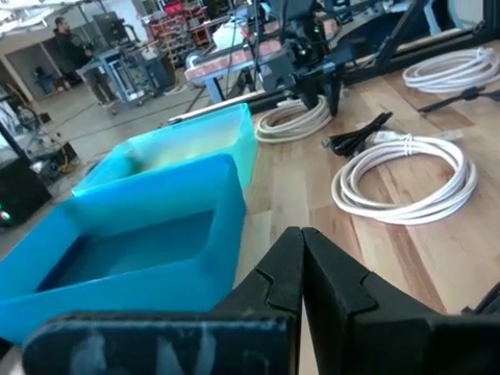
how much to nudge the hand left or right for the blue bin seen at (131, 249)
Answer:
It's 19.5 centimeters to the left.
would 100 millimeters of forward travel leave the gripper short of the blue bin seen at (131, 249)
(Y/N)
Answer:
Y
